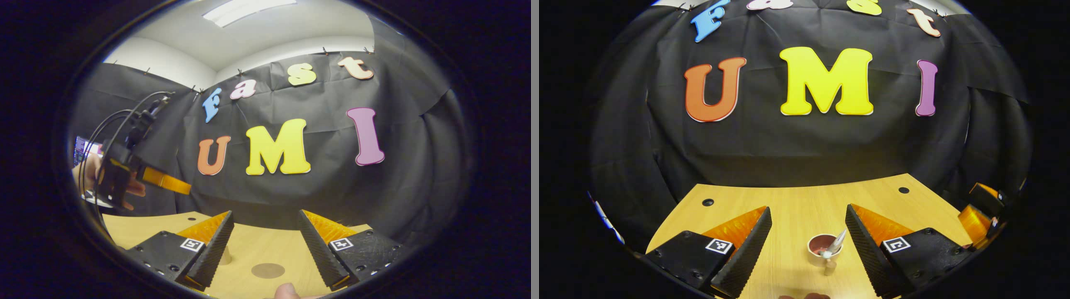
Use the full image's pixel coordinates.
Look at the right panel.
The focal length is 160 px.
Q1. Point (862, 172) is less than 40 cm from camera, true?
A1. No

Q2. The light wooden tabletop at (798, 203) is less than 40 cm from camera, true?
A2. No

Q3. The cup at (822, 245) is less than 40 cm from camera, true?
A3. Yes

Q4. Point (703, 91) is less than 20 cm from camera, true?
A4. No

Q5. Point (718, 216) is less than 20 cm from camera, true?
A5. No

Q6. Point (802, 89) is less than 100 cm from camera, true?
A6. Yes

